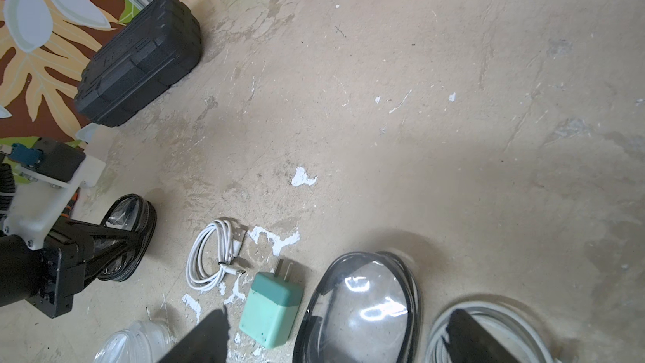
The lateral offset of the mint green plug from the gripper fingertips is 2.1 inches left.
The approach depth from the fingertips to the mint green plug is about 3.6 inches.
